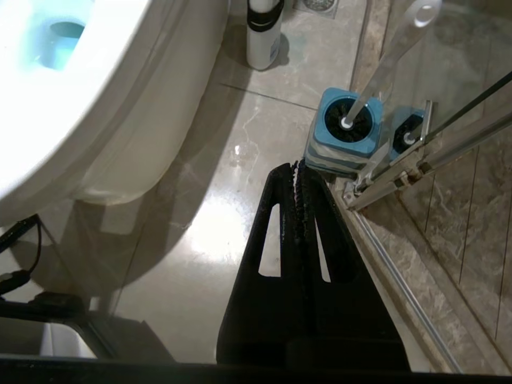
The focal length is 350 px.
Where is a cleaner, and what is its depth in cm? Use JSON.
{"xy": [269, 16], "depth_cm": 56.5}
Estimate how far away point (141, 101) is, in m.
0.475
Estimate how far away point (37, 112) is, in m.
0.291
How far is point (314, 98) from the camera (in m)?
0.719
